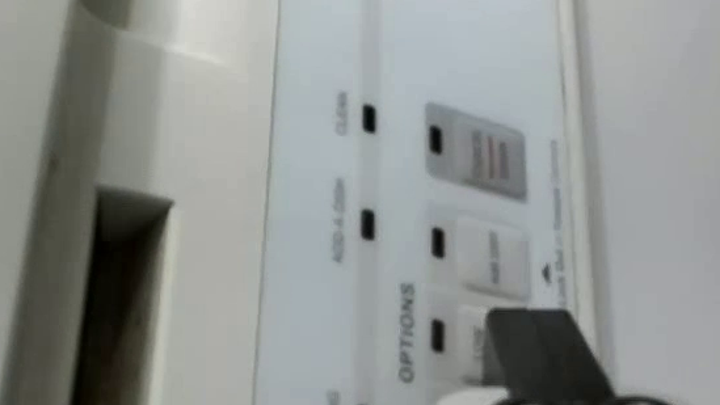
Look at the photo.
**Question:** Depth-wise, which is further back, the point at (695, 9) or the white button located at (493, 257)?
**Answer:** the point at (695, 9)

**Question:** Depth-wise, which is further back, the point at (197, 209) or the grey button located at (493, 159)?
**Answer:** the grey button located at (493, 159)

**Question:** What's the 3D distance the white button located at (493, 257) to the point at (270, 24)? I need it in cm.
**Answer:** 6.1 cm

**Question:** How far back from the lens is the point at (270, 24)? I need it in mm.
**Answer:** 180 mm

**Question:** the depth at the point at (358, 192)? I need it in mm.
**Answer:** 175 mm

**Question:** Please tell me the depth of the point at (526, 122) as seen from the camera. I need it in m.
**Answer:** 0.206 m

